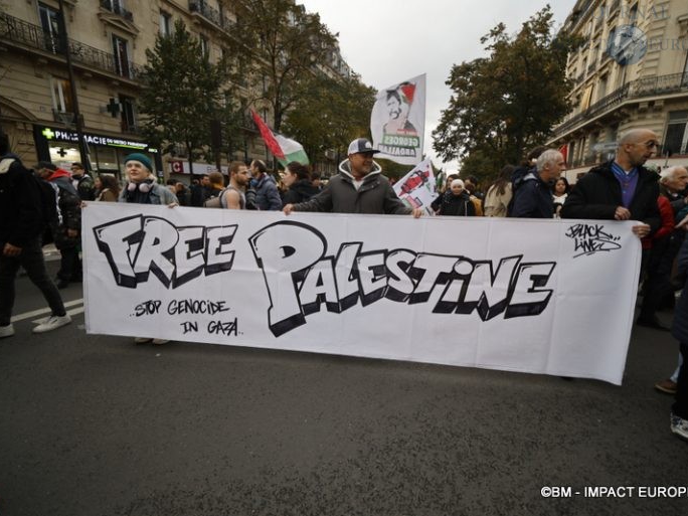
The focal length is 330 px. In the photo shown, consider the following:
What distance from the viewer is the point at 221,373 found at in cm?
295

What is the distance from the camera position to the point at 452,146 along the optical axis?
24.9 m

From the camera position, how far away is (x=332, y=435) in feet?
7.30

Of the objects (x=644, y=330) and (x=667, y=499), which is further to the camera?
(x=644, y=330)

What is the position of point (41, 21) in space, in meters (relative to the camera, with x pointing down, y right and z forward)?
(-11.99, -15.32, 17.08)

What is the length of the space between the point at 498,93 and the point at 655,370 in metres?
20.7

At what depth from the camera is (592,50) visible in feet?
108

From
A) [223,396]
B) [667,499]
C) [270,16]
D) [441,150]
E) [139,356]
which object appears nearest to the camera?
[667,499]

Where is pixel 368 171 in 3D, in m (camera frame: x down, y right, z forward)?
(-0.87, 0.25, 3.36)

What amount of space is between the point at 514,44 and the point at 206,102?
16726 millimetres

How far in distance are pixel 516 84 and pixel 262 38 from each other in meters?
14.3

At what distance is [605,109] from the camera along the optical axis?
26453 mm

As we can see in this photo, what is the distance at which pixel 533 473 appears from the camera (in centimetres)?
194

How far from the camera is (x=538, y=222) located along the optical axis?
2.72 metres

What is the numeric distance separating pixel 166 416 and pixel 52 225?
340 centimetres

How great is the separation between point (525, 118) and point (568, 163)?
23.0 m

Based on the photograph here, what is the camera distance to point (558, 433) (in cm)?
227

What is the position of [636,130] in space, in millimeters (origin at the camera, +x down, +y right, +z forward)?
(-1082, 2479, 2789)

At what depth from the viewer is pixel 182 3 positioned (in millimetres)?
24376

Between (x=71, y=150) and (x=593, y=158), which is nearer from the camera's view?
(x=71, y=150)

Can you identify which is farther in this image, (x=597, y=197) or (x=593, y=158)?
(x=593, y=158)

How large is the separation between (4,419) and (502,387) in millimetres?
3746

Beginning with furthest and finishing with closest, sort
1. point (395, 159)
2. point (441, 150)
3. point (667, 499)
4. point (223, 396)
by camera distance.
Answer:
point (441, 150) → point (395, 159) → point (223, 396) → point (667, 499)
